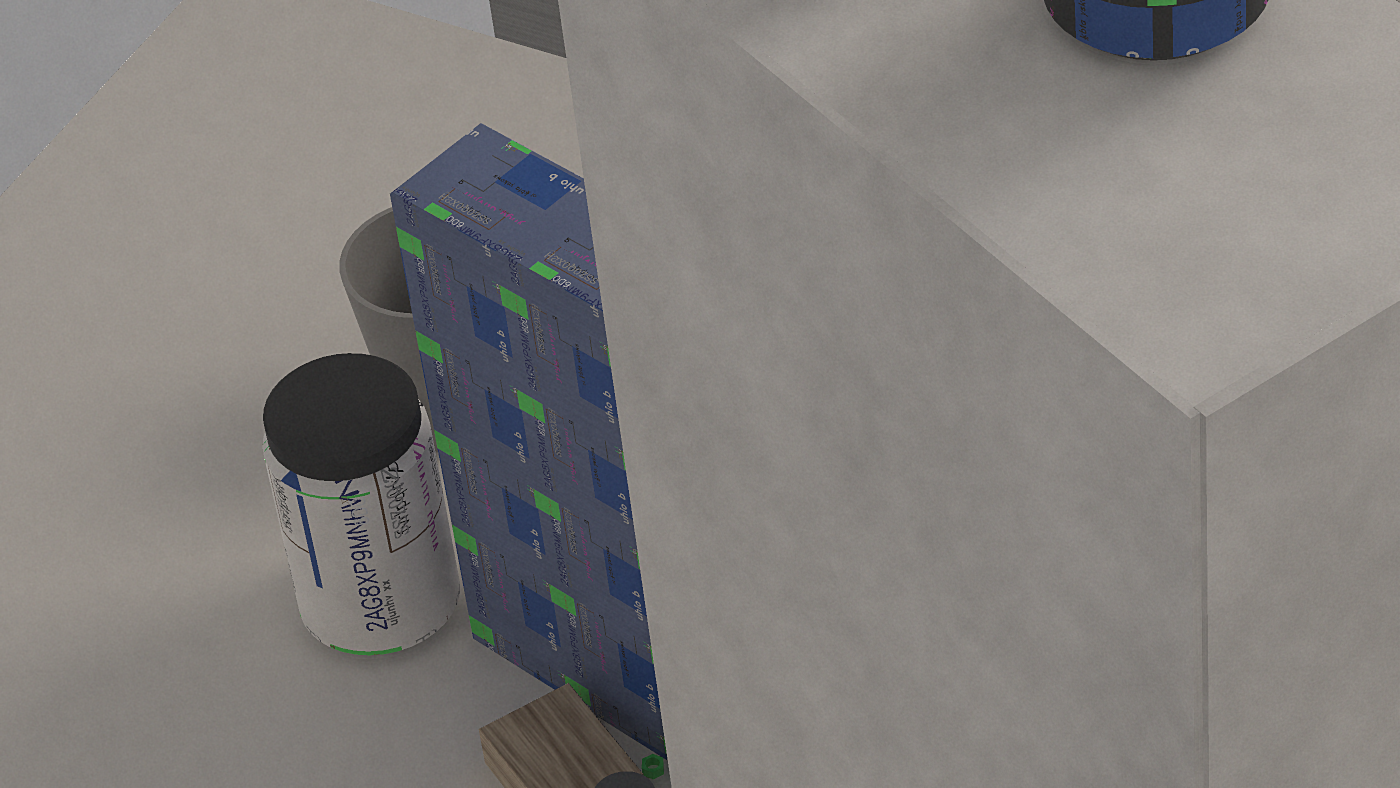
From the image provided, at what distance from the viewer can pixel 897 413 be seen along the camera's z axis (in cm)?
140.1

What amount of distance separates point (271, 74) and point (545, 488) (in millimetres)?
515

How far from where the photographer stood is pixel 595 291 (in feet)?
5.69

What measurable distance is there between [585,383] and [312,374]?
0.20 meters

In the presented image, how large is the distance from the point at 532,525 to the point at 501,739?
102mm

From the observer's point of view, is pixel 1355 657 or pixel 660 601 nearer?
pixel 1355 657

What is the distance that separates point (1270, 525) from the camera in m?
1.28

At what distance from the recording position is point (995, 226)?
1297 millimetres

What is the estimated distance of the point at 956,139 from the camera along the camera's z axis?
132.7cm

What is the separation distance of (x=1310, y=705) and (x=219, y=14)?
111.7cm

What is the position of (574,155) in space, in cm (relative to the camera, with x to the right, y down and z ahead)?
(-6.5, -12.4, 222.1)

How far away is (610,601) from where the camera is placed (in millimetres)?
1869

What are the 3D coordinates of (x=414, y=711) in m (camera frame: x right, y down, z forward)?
(-0.130, 0.145, 1.957)

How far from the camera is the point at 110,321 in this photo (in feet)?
7.09

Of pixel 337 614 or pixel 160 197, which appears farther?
pixel 160 197

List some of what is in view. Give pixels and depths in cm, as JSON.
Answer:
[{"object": "jar", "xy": [360, 504], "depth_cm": 190.6}]

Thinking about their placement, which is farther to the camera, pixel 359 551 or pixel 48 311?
pixel 48 311

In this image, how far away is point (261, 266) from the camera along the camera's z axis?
7.157 feet
